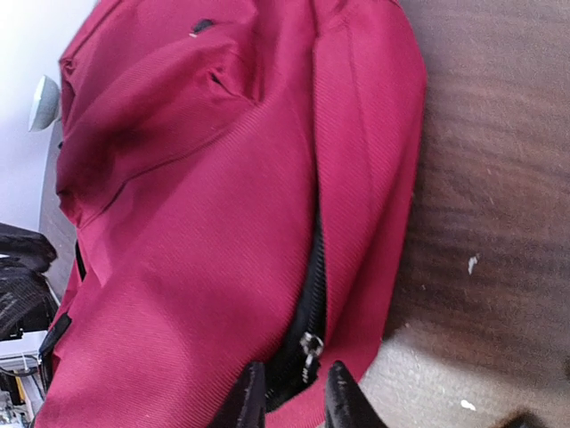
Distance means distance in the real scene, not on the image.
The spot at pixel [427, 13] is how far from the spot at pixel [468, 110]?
About 6.0 centimetres.
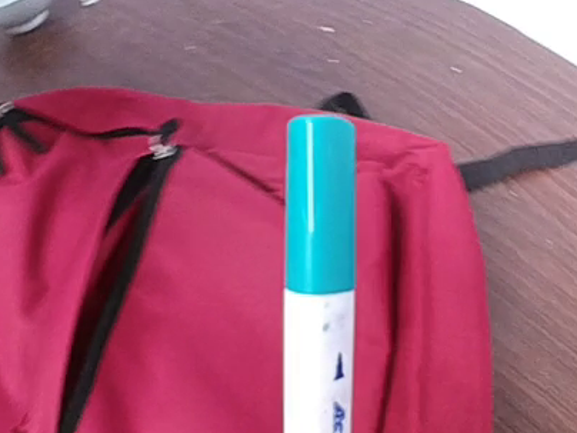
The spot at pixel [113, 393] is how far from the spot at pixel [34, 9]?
About 46.4 centimetres.
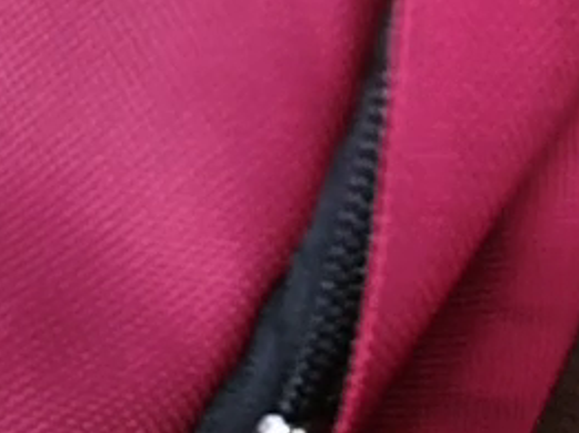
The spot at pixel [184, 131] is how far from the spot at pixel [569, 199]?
About 4.1 centimetres.
